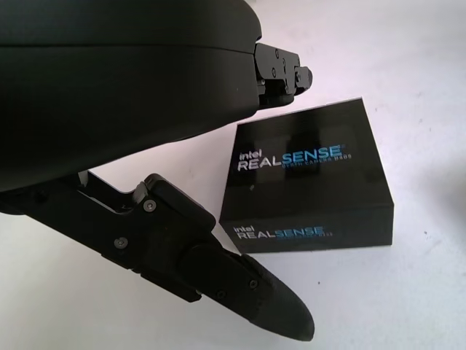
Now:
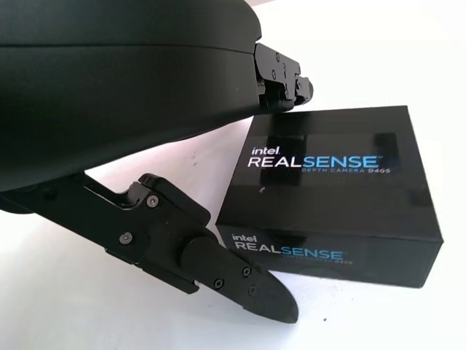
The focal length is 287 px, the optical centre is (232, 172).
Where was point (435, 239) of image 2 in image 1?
[388, 204]
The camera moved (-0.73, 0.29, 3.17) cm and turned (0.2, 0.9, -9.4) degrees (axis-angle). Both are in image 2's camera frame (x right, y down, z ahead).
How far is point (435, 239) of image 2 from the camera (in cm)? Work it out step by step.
Match in image 1: (388, 204)
Lens distortion: small
Without the rotation = (388, 204) rotated by (-0.2, -0.9, 9.4) degrees = (375, 229)
Disparity in x = 375 - 435 = -60 px
Pixels from centre = 375 - 232 = 143 px
Depth = (focal length * move right - pixels from centre * move ahead) / disparity = (287 * (-0.73) - 143 * 3.17) / (-60) = (-209.51 - 453.31) / (-60) = -662.82 / (-60) = 11.0 cm
